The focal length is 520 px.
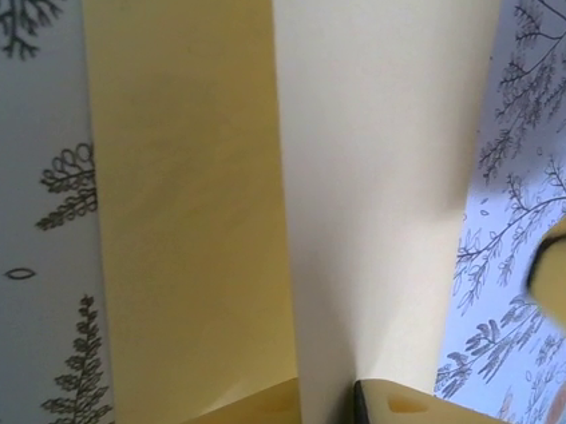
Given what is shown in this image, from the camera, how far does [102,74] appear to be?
6.9cm

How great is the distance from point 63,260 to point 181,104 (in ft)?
0.088

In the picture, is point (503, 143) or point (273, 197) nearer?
point (273, 197)

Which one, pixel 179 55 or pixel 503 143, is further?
pixel 503 143

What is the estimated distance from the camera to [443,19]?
0.370 ft

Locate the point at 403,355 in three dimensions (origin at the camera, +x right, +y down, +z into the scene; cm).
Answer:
(3.3, 3.9, 13.8)

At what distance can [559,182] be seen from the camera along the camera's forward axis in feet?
0.643

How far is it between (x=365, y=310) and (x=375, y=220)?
0.066 feet

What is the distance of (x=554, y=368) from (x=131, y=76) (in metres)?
0.287

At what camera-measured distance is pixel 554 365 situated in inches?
10.79

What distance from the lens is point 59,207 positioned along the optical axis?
0.071 metres

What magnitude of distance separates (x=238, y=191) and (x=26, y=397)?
0.141 feet

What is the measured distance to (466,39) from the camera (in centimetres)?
12.1

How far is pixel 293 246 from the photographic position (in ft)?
0.309

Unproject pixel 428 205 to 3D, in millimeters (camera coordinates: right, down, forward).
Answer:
(37, -2, 129)

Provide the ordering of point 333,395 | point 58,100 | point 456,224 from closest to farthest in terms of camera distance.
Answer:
point 58,100
point 333,395
point 456,224

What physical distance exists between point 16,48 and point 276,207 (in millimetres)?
49

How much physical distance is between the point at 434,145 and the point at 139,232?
0.075 meters

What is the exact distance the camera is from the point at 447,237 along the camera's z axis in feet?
0.471

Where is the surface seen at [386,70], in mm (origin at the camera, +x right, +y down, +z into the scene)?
(21, -29, 103)

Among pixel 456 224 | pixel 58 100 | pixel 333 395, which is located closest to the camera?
pixel 58 100

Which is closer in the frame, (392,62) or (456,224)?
(392,62)

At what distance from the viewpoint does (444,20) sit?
11.3 cm
